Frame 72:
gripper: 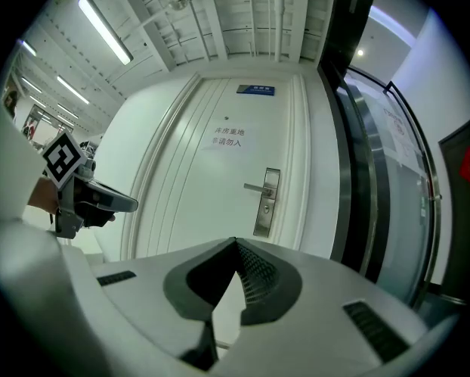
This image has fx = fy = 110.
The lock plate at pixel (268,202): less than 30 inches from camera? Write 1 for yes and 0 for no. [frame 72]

1

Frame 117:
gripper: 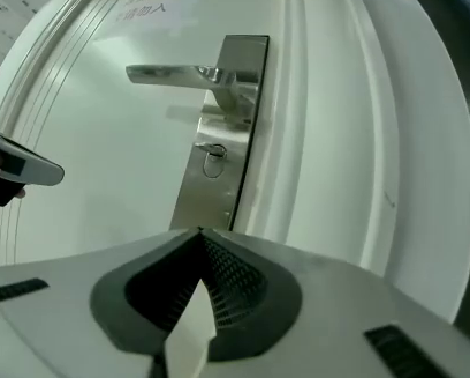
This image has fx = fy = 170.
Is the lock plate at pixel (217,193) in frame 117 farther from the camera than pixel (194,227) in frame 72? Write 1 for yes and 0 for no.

0

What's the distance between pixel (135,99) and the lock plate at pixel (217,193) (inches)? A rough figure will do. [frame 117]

8

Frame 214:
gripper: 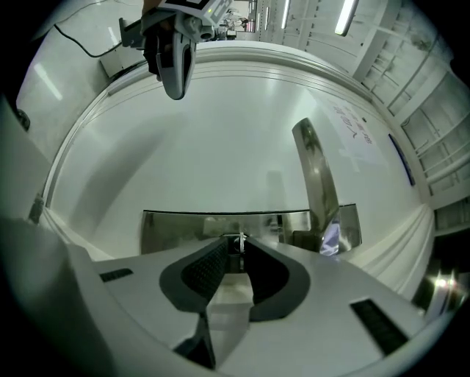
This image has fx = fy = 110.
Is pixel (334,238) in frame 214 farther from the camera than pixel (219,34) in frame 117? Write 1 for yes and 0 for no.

0

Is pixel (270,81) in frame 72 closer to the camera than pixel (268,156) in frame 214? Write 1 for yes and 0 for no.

0

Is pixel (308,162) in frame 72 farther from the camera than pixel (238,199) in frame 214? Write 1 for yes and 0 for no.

1

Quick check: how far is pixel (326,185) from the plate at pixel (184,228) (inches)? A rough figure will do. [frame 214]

6

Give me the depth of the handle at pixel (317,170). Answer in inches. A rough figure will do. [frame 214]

3

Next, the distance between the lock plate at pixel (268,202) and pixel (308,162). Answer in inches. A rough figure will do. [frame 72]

11

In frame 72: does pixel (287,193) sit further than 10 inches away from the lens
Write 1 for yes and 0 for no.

1

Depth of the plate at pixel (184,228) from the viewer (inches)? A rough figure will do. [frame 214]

5

